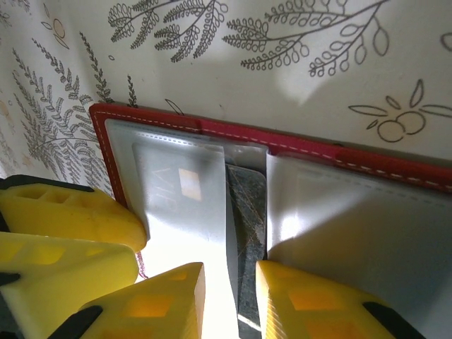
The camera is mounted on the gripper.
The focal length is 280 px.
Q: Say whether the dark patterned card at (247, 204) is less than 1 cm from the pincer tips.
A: no
